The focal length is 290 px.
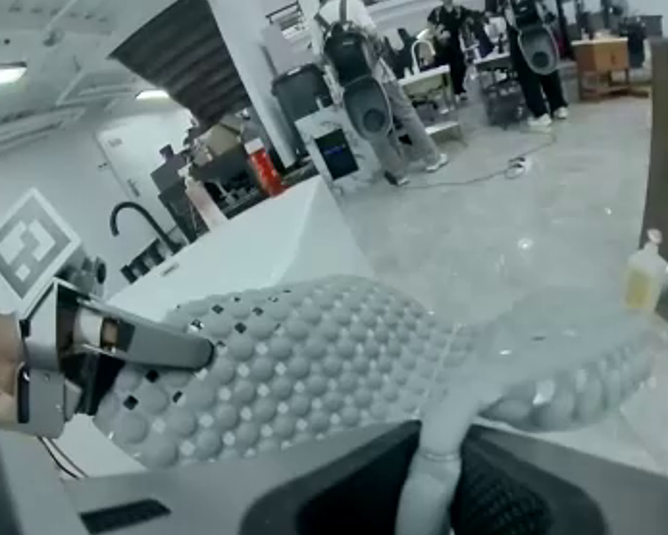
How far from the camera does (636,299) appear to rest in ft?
1.704

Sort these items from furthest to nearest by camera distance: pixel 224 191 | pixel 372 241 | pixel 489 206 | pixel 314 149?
1. pixel 224 191
2. pixel 314 149
3. pixel 372 241
4. pixel 489 206

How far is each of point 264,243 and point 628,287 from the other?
1.003 m

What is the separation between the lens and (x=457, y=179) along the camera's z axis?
1.987 m

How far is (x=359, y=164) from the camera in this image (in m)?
2.747

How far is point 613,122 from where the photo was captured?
1703 millimetres

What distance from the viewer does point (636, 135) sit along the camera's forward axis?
1.340 m

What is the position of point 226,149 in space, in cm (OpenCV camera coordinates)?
(-115.8, -119.9, 305.6)

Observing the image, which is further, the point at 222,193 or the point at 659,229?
the point at 222,193

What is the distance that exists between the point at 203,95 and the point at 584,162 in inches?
192.96

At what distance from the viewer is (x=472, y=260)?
3.853 feet

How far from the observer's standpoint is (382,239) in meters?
1.745

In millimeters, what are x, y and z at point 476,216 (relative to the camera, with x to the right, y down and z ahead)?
(761, -294, 1448)

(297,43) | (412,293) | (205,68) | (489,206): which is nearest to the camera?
(412,293)

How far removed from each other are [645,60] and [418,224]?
5.016 m

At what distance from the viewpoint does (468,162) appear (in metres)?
2.195

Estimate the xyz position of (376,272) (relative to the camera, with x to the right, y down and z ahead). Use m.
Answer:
(0.210, 0.024, 1.484)

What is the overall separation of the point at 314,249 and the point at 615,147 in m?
2.256

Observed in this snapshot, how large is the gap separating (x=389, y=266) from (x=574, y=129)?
225.9cm

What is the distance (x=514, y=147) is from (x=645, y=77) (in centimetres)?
294.7

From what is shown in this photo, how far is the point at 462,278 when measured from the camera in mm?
1120

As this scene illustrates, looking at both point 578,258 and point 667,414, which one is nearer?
point 667,414
